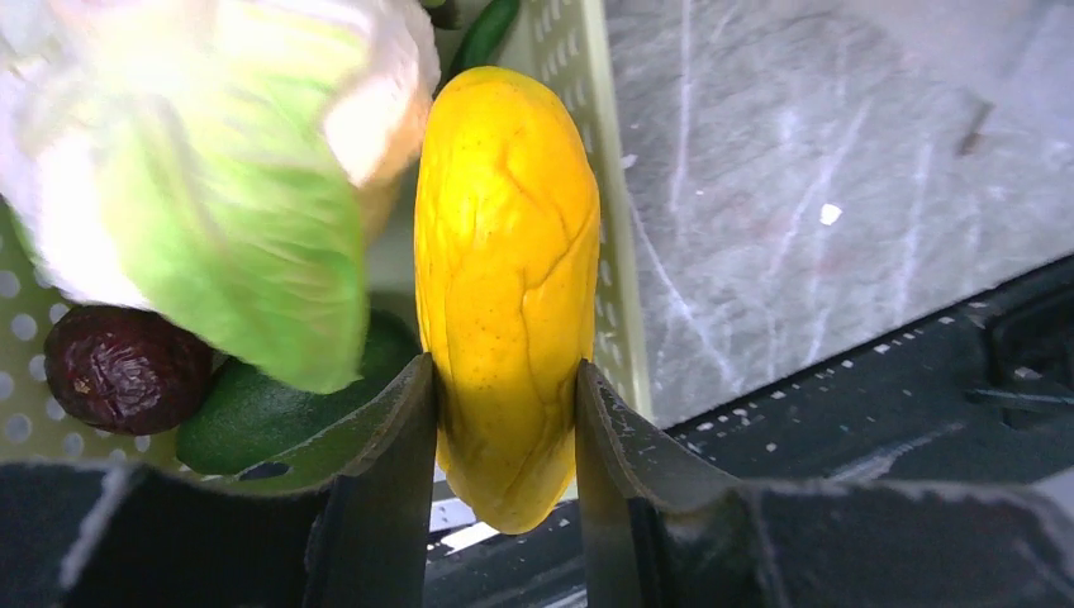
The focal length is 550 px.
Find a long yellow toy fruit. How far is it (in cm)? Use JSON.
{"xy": [508, 199], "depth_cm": 11.7}
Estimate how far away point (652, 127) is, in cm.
24.7
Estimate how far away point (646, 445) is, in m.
0.088
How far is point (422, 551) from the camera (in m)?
0.107
